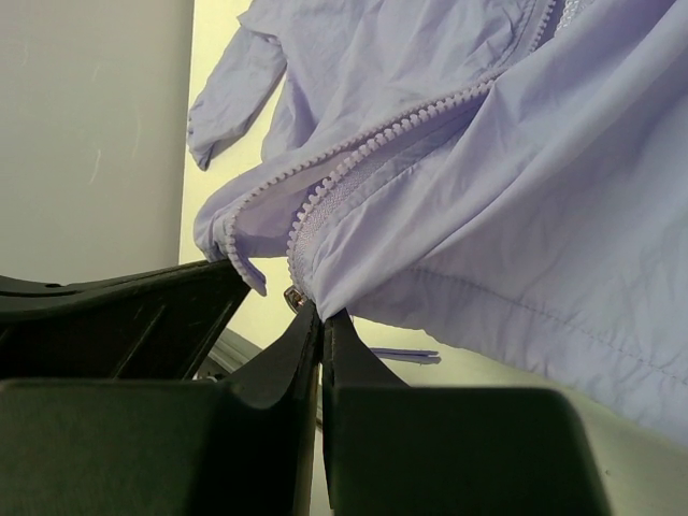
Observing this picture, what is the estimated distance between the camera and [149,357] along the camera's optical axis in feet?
0.542

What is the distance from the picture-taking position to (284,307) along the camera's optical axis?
0.459m

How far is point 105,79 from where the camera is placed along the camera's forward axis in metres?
0.700

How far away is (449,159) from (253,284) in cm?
9.2

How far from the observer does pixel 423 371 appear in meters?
0.298

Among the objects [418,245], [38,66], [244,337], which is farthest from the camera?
[38,66]

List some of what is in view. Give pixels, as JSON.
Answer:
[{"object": "slider", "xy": [292, 298]}]

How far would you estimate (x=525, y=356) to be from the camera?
21.0 centimetres

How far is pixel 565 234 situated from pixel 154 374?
0.187m

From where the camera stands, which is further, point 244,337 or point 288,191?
point 244,337

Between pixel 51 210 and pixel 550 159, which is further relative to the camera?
pixel 51 210

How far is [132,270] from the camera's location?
760mm

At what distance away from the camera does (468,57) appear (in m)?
0.238

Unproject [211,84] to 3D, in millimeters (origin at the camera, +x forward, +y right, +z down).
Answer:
(604, -192, -260)

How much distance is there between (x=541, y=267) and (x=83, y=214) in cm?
74.0

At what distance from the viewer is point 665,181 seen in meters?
0.171

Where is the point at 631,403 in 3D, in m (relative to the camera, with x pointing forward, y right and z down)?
(0.180, 0.124, 0.060)

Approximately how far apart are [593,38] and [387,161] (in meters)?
0.091
